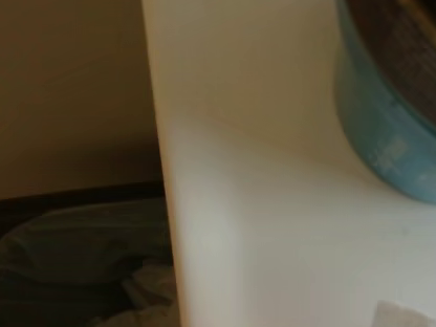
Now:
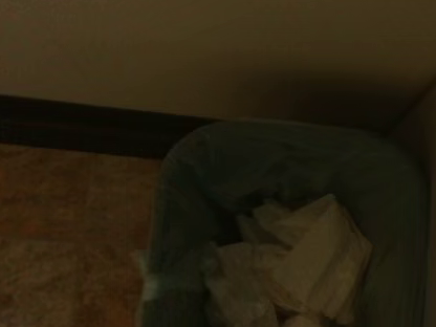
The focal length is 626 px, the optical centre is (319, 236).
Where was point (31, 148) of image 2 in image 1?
out of view
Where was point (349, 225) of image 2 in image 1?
hidden
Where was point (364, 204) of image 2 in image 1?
hidden
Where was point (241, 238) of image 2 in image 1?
[130, 303]
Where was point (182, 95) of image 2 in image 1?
[30, 180]
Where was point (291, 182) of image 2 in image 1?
[148, 247]
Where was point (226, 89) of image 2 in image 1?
[65, 167]
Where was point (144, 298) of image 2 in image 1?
out of view
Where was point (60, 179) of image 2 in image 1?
out of view
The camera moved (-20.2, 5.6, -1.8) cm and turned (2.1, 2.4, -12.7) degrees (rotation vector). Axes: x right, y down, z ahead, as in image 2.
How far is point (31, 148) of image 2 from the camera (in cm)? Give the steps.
In image 1: out of view, so can't triangulate
Estimated depth ≈ 98.4 cm
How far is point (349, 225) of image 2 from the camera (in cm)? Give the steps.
In image 1: hidden, so can't triangulate
Estimated depth ≈ 80.0 cm
